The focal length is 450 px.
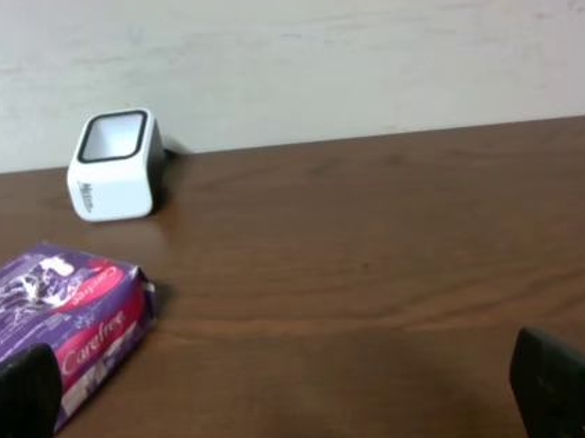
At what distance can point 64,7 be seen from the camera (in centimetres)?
51.4

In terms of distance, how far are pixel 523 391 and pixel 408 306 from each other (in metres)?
0.245

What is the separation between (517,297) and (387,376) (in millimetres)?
120

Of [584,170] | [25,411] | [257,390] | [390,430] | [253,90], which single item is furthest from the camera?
[253,90]

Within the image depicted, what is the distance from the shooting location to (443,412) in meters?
0.262

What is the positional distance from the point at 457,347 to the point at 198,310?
0.627ft

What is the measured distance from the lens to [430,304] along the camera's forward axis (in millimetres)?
334

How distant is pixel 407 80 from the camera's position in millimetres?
554

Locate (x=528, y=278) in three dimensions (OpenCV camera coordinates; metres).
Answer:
(0.179, 0.045, 0.346)

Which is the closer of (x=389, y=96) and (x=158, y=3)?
(x=158, y=3)

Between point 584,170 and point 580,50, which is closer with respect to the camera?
point 584,170

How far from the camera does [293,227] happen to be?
43.8 cm

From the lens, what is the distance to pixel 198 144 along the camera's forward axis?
1.991 ft

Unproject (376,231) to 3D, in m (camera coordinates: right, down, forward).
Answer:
(0.077, 0.011, 0.417)

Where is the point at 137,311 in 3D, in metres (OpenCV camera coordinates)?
(-0.108, 0.065, 0.310)

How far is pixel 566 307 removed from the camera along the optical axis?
1.047 feet

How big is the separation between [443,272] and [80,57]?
0.490m

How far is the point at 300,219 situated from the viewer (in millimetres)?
449

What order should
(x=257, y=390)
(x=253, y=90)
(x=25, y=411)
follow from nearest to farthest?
(x=25, y=411)
(x=257, y=390)
(x=253, y=90)

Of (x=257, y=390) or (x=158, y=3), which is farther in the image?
(x=158, y=3)

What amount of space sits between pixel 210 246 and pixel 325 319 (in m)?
0.147

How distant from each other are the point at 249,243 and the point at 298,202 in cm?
8.2

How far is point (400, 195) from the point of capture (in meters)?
0.466
